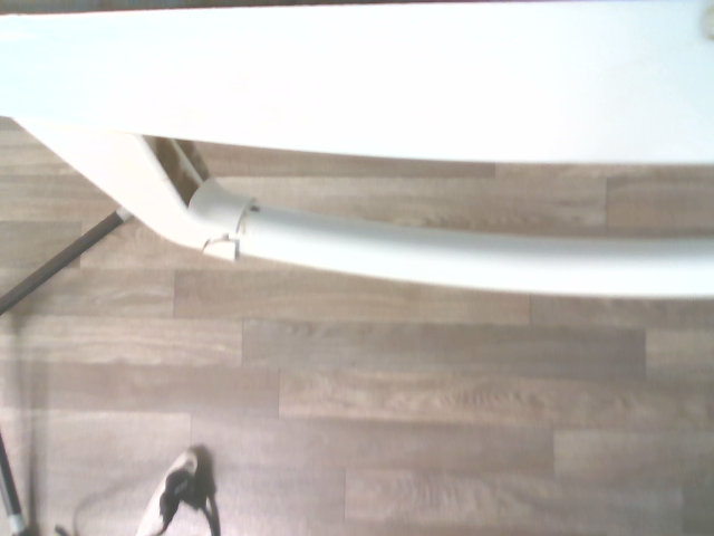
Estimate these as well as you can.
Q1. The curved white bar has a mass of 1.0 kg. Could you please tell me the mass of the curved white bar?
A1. 1.0 kg

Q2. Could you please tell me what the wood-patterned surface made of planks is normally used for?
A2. It is a floor, which is normally used for walking and standing furniture on.

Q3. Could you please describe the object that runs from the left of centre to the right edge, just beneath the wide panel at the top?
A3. It is a smooth, slightly curved white bar.

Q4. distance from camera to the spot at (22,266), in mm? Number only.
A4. 967

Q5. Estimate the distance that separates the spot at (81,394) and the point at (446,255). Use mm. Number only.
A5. 838

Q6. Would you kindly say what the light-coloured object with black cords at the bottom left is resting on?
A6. The light-coloured object with black cords is on the wood-patterned floor.

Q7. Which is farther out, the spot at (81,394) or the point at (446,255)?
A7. spot at (81,394)

